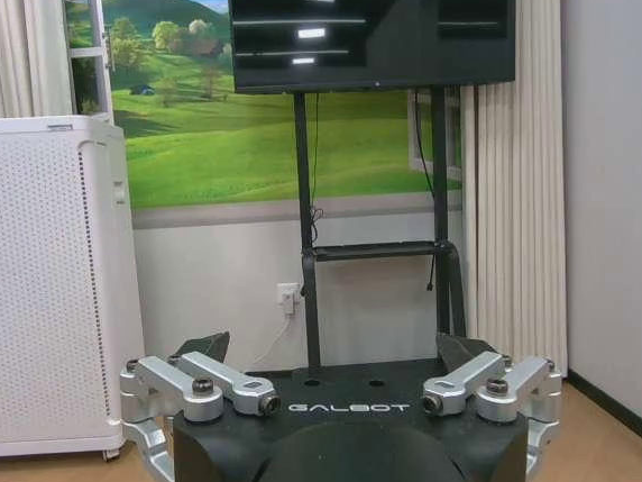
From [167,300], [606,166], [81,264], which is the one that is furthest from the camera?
[167,300]

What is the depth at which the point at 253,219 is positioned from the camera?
179.8cm

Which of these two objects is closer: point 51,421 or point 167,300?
point 51,421

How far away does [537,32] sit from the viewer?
1.602 metres

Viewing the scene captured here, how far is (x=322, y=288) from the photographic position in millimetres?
1841

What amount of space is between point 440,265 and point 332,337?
0.540 m

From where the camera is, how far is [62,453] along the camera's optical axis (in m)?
1.420

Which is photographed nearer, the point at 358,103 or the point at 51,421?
the point at 51,421

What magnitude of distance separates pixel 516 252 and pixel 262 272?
1.009 m

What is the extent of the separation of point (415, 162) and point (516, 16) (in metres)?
0.627

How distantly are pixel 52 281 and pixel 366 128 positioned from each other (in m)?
1.232

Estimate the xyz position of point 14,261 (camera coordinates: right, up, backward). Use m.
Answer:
(-0.900, -0.059, -1.259)

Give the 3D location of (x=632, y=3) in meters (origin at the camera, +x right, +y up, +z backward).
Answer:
(0.939, 0.715, -1.335)

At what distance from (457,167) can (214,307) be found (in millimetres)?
1154

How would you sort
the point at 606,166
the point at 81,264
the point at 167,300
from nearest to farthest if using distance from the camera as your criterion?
1. the point at 81,264
2. the point at 606,166
3. the point at 167,300

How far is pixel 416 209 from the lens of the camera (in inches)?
71.38

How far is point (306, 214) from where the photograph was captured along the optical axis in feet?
5.437

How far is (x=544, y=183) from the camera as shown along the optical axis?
1662 mm

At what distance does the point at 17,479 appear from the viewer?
1307 mm

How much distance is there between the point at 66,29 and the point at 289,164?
999 millimetres

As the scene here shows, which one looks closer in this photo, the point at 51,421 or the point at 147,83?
the point at 51,421

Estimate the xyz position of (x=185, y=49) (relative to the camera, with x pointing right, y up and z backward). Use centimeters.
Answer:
(-53.3, 75.2, -170.8)

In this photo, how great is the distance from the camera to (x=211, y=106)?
1737mm
